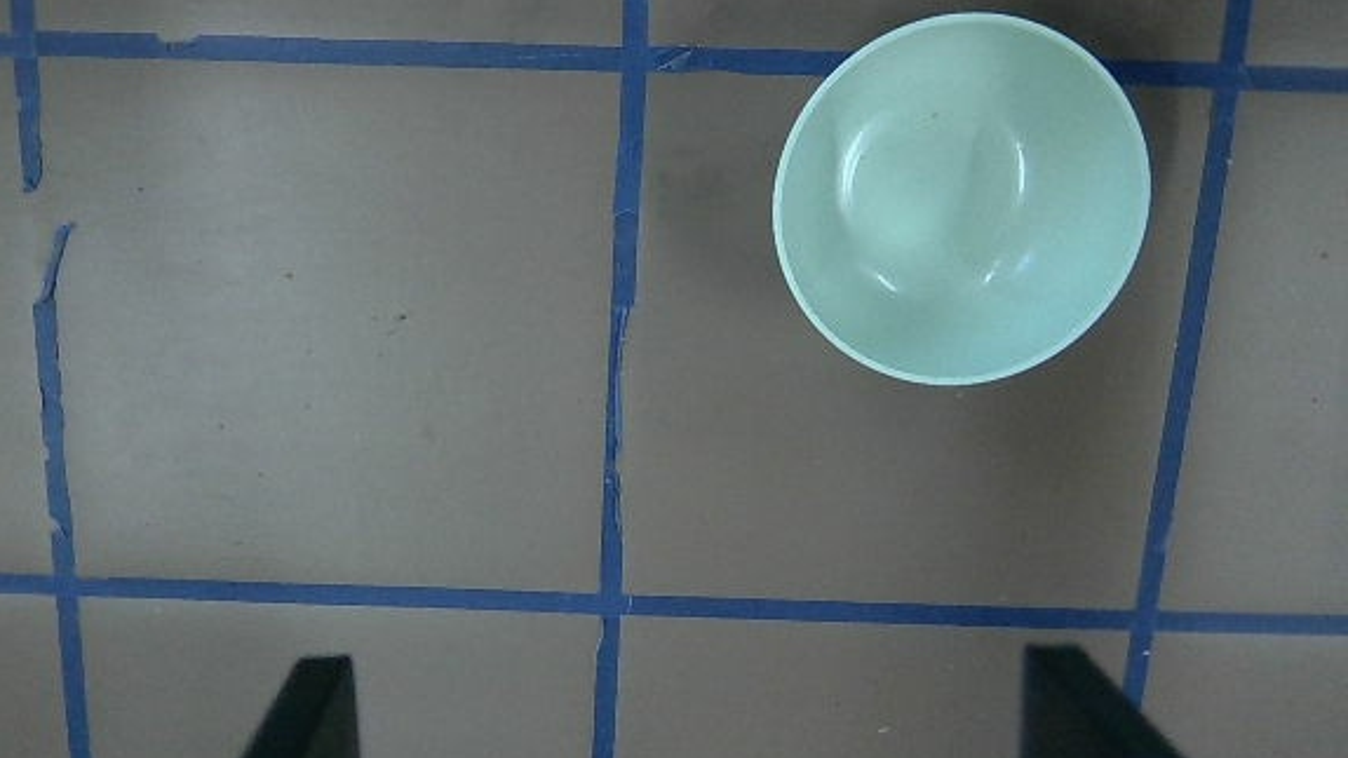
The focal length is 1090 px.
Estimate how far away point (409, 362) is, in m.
0.464
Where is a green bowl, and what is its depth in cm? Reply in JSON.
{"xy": [964, 177], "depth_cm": 43.8}
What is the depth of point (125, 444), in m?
0.474
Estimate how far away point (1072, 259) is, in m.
0.415
